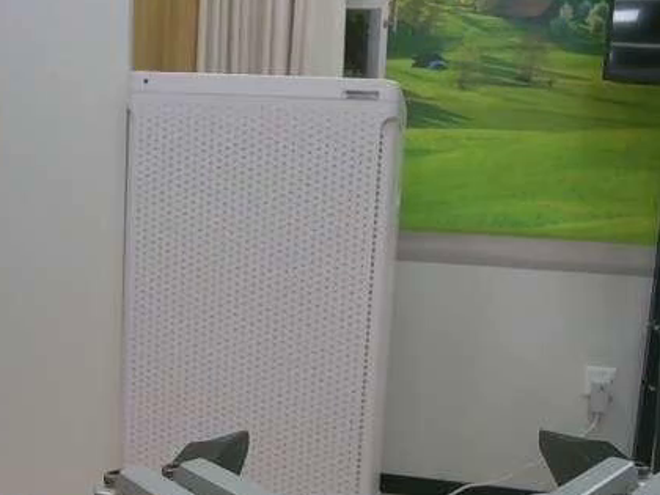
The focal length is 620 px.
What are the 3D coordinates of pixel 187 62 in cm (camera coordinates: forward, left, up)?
(161.6, 35.4, 46.1)

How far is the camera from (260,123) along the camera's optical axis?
4.133 feet

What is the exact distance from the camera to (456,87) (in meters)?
1.706

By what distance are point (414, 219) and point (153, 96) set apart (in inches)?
30.29

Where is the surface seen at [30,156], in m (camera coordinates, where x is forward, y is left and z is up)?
(1.400, 0.649, 0.195)

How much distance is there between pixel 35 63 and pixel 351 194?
748 mm

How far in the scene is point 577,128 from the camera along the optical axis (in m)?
1.646

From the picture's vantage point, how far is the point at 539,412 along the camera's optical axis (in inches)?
66.25

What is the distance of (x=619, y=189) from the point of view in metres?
1.626

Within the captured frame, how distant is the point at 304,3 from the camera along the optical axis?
1634 mm

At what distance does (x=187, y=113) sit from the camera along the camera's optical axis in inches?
50.71

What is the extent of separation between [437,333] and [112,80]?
1036mm

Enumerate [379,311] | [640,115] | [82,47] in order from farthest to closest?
[640,115] → [82,47] → [379,311]

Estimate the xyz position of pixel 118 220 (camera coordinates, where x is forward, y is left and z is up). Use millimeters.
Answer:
(1363, 452, 54)

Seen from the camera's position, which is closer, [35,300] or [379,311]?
[379,311]

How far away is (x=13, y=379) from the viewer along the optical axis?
142.4cm

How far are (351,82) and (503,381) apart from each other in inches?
37.47

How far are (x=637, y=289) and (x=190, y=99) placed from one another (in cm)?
122.7

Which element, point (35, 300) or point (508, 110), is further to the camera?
point (508, 110)

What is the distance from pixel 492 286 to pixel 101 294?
1005 mm

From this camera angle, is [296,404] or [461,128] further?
[461,128]

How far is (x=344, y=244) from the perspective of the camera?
1230 mm

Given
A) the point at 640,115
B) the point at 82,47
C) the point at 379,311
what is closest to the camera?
the point at 379,311
